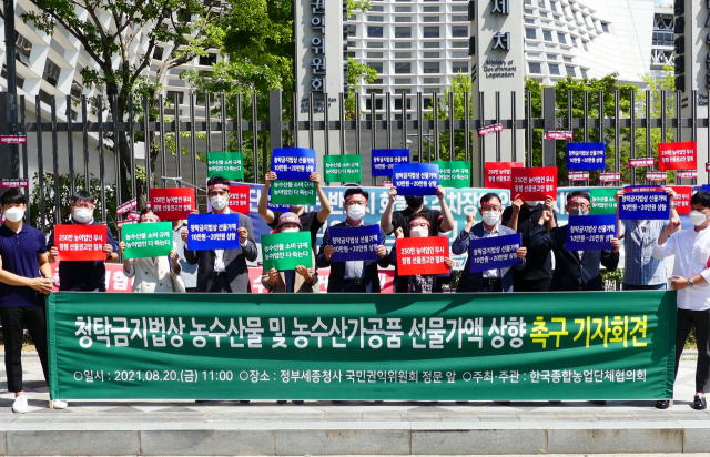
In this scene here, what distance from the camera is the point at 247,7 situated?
667 inches

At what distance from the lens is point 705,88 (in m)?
12.6

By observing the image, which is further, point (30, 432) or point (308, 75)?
point (308, 75)

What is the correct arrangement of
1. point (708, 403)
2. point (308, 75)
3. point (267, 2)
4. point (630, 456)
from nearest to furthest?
point (630, 456) → point (708, 403) → point (308, 75) → point (267, 2)

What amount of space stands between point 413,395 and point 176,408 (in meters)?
2.00

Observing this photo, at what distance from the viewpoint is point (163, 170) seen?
850 cm

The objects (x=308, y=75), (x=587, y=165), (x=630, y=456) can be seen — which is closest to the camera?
(x=630, y=456)

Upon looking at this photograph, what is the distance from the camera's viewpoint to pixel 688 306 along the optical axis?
19.1 ft

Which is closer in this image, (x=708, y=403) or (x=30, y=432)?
(x=30, y=432)

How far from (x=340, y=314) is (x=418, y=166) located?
171cm

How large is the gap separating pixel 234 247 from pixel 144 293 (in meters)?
0.88

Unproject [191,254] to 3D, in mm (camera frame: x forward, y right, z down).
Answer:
(6344, -1507, 240)

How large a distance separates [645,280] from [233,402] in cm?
400

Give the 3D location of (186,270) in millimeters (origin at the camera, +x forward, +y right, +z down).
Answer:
(8336, -2033, 503)

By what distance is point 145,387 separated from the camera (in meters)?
5.73

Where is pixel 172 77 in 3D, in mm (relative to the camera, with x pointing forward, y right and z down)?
(70688, -18722, -15535)

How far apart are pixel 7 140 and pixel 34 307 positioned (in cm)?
366

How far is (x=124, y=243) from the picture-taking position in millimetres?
6121

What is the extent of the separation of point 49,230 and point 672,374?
8927mm

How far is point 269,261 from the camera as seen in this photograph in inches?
232

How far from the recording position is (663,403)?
18.9 ft

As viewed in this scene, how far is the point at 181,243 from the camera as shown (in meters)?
7.70
